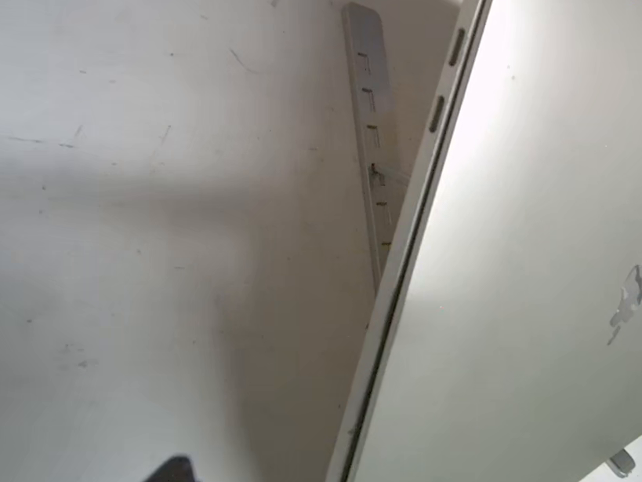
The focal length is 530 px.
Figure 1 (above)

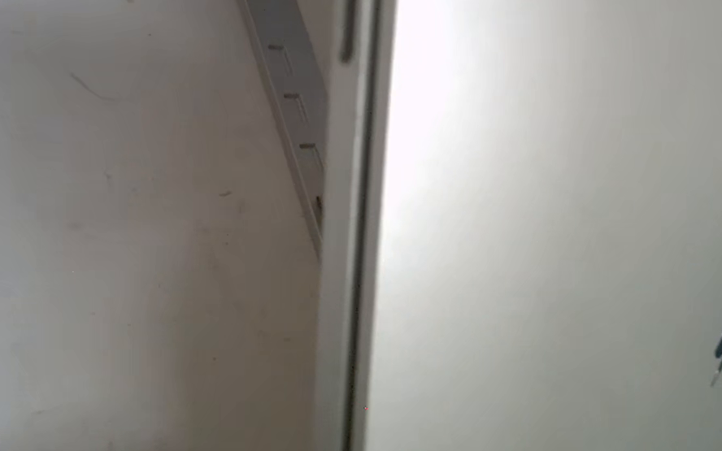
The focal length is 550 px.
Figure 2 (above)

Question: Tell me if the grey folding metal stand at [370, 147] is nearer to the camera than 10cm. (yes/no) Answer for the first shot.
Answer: no

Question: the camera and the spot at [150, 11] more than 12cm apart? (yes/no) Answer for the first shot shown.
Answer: yes

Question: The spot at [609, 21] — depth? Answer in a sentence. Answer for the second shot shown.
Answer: The spot at [609, 21] has a depth from the camera of 8.0cm.

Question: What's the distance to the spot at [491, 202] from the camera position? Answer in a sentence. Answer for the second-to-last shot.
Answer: Measured from the camera, the spot at [491, 202] is 13.4cm away.

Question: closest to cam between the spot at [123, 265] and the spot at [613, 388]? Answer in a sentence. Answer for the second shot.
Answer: In the comparison between the spot at [123, 265] and the spot at [613, 388], the closer to the camera is the spot at [613, 388].

